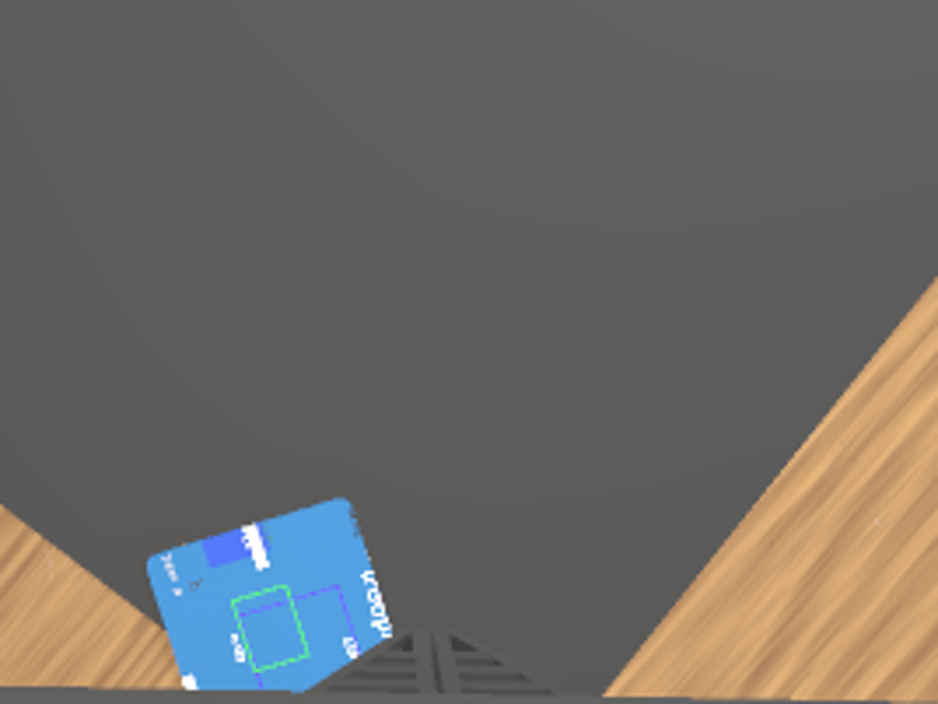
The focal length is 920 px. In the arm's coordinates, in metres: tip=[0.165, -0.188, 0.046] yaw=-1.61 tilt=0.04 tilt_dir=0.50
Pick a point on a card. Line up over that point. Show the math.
Card: pixel (271, 600)
Where the gripper would land: (420, 570)
Error right in the picture ≈ -0.037 m
Error up in the picture ≈ -0.007 m
Picture right, in the arm's axes = (cos(yaw), sin(yaw)) = (cos(-1.61), sin(-1.61)) = (-0.039, -0.999)
Picture up, in the arm's axes = (-sin(yaw), cos(yaw)) = (0.999, -0.039)
Move = error right · picture right + error up · picture up = -0.037 · (-0.039, -0.999) + (-0.007) · (0.999, -0.039) = (-0.006, 0.037) m
Target = tip + move = (0.165, -0.188) + (-0.006, 0.037) = (0.159, -0.151) m
Distance to move = √((-0.006)² + 0.037²) = 0.037 m
Already lined up (within 0.02 m)? 0.037 ≥ 0.02, so no
